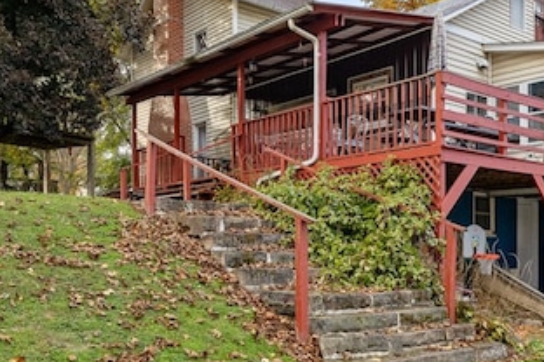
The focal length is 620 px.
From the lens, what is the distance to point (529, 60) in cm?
1478

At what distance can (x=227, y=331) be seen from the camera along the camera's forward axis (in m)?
6.32

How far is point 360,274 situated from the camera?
26.0 ft

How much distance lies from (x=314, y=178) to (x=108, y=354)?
509 cm

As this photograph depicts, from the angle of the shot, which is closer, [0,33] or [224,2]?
[0,33]

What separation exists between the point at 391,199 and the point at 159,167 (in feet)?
25.2

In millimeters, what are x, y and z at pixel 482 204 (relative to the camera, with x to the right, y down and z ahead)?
(5176, 591, 15136)

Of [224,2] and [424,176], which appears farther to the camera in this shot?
[224,2]

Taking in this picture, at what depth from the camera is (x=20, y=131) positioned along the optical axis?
53.2 ft

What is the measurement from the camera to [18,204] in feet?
29.7

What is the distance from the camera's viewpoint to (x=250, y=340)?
6.25 meters

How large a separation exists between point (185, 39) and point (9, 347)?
15819mm

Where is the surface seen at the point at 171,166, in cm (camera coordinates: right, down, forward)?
(-234, -33, 1461)

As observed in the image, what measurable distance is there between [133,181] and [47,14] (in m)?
5.03

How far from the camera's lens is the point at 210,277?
24.6ft

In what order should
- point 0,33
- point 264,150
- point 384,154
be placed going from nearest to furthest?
1. point 384,154
2. point 264,150
3. point 0,33

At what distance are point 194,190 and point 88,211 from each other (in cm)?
447

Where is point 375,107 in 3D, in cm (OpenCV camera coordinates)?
(179, -127, 1075)

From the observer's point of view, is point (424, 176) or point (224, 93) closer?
point (424, 176)

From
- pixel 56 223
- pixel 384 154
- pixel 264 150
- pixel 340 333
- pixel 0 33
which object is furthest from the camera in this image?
pixel 0 33

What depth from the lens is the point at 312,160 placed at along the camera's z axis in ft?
34.8

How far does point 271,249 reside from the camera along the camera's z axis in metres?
8.39

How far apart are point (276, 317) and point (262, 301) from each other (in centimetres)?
37
